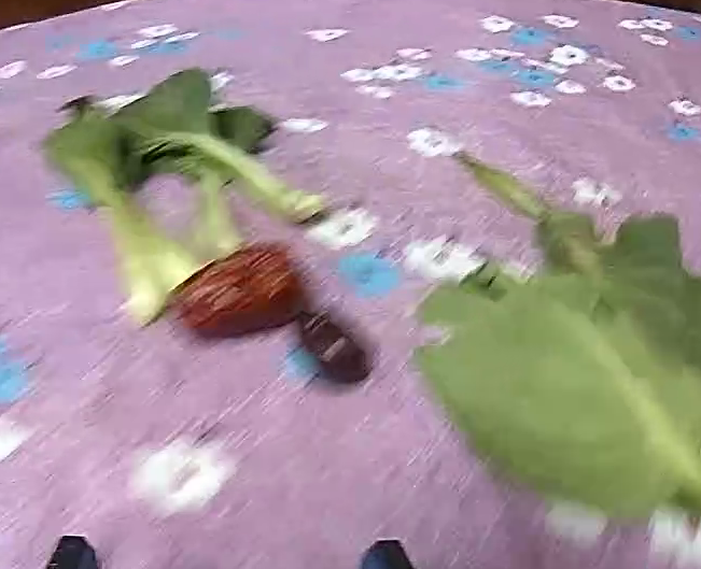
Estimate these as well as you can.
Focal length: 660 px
Find the depth of pixel (149, 367). Reply in plain English.
205 millimetres or so.

What is the distance between pixel (547, 172) and pixel (661, 401), measured point to point? Reply in plain English.
That's roughly 143 millimetres.

If you stretched a string from pixel (227, 46) straight to pixel (459, 283), how long would it be? Reply in plain English.
About 309 millimetres apart.

what is distance of pixel (661, 401) to the camera
Reply in plain English.
175 millimetres or so.

In terms of depth, which comes first from the camera: pixel (459, 283) or pixel (547, 172)? Reply in plain English.
Looks like pixel (459, 283).

Which sits further from the lens, pixel (131, 531) or pixel (227, 46)? Reply in plain English.
That would be pixel (227, 46).

What is the depth value of pixel (182, 485)? Reply in plain English.
It's roughly 169 millimetres from the lens.

